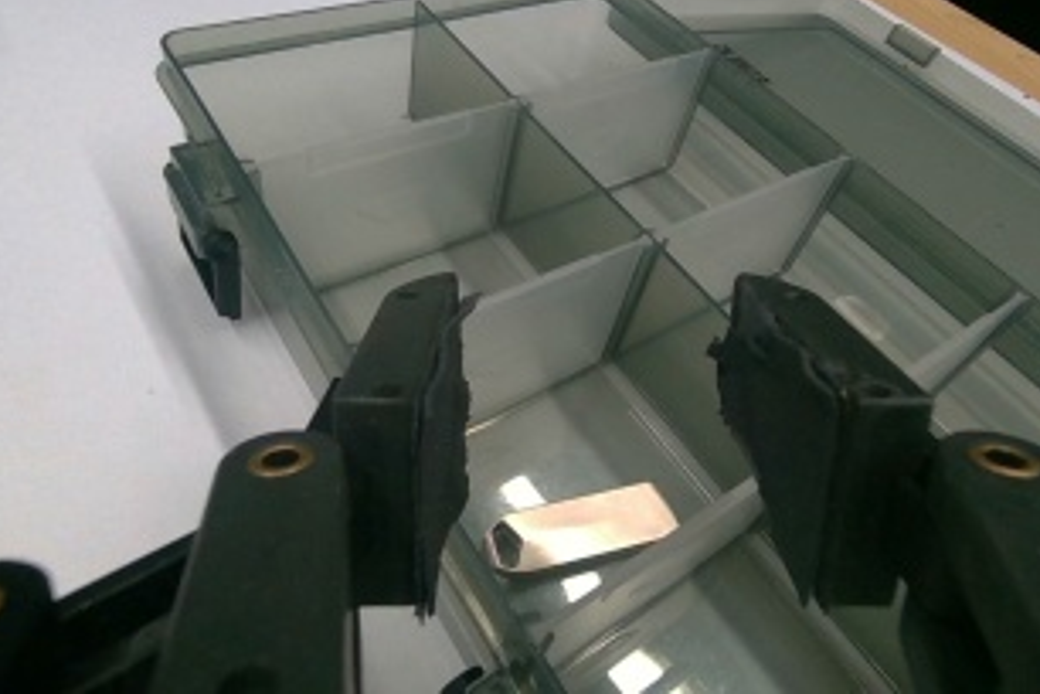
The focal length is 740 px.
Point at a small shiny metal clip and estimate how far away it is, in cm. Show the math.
Pixel: (582, 529)
Edges: (572, 501), (586, 558)
Size in pixels = sqrt((586 - 572)^2 + (558 - 501)^2) = 59 px
Actual size: about 1.1 cm
Depth = focal length * actual size / size in pixels = 740 * 1.1 / 59 = 13.8 cm
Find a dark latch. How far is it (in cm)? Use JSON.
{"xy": [215, 243], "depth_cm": 14.5}
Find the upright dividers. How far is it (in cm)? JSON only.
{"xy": [545, 314], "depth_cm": 14.2}
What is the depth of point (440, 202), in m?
0.177
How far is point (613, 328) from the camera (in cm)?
16.3
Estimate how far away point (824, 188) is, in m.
0.178
